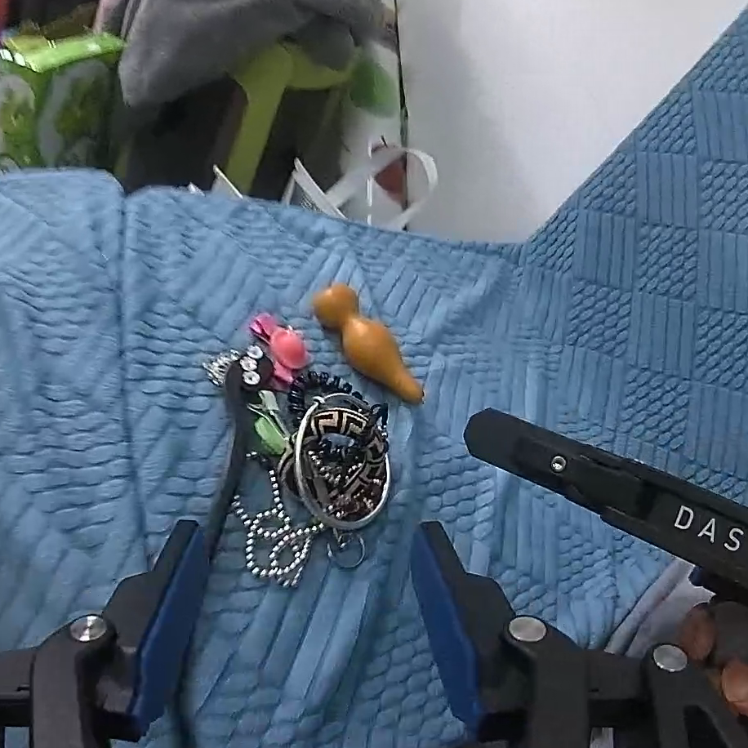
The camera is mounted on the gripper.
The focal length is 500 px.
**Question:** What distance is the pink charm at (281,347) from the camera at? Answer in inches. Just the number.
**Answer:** 10.6

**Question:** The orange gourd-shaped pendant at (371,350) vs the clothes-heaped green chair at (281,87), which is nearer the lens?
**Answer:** orange gourd-shaped pendant

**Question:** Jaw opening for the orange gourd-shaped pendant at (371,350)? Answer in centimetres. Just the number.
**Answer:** 3.0

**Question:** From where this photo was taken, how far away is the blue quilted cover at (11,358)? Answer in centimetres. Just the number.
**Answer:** 21.6

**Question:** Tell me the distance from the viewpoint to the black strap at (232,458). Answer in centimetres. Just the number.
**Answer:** 22.4

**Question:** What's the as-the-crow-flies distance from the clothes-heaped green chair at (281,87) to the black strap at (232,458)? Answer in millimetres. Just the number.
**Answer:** 530

